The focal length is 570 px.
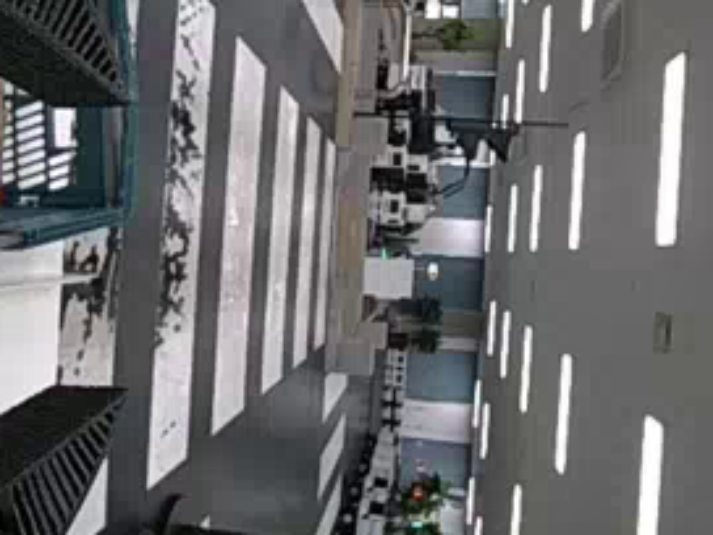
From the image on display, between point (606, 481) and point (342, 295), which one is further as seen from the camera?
point (342, 295)

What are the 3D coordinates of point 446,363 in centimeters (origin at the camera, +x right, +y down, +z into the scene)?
(246.2, 262.6, 1591.3)

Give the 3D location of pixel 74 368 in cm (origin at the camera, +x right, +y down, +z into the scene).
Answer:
(-93.9, 33.7, 185.3)

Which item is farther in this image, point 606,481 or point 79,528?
point 606,481

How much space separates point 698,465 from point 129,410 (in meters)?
3.040

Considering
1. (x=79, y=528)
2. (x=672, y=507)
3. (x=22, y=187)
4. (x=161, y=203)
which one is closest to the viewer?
(x=22, y=187)

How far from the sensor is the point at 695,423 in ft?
10.927

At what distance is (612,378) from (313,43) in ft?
12.512

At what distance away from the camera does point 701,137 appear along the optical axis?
347.9 centimetres

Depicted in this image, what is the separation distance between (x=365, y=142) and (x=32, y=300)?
644.9 centimetres

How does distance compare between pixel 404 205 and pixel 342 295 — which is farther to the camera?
pixel 404 205

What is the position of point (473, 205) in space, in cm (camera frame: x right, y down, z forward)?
(313.6, -168.2, 1554.7)

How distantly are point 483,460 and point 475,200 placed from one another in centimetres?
673.5

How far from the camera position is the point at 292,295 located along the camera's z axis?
15.831ft

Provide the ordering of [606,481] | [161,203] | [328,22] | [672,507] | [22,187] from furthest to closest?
[328,22] > [606,481] > [672,507] > [161,203] > [22,187]

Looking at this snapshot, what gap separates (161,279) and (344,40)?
4828 millimetres

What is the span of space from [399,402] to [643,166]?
38.791 ft

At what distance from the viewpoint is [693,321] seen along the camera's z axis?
3.445 meters

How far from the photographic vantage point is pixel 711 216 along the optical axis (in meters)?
3.303

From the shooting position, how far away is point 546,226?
784.2 cm

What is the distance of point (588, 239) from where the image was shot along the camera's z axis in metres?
5.812

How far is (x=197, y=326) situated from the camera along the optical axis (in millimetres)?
2853

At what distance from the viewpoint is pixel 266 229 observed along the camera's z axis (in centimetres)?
392.9
